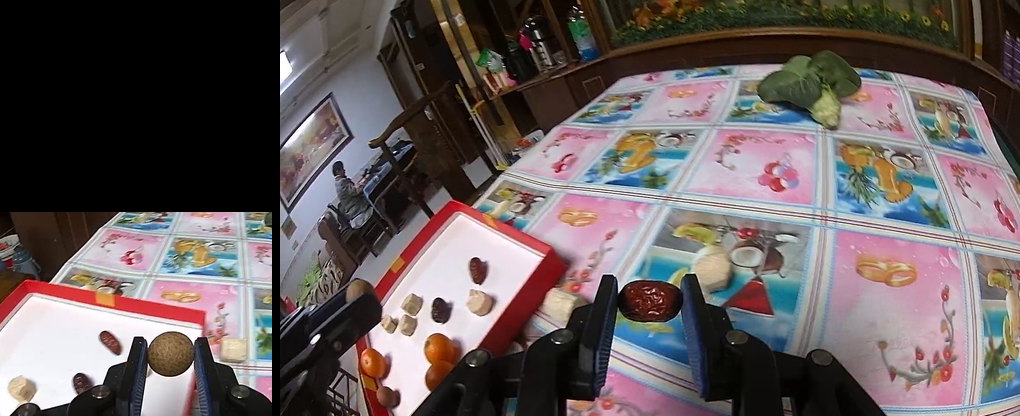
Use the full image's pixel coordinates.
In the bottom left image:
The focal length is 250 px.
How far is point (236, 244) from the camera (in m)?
0.456
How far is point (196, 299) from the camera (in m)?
0.332
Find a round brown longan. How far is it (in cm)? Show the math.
Position in the image: (171, 355)
Edges: (170, 331), (170, 377)
Size in pixels = 377 - 331 = 46 px
True size ≈ 2.2 cm
Depth = focal length · true size / size in pixels = 250 · 2.2 / 46 = 12.0 cm
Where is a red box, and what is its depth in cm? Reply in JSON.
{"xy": [108, 298], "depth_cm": 29.5}
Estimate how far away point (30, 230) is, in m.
1.452
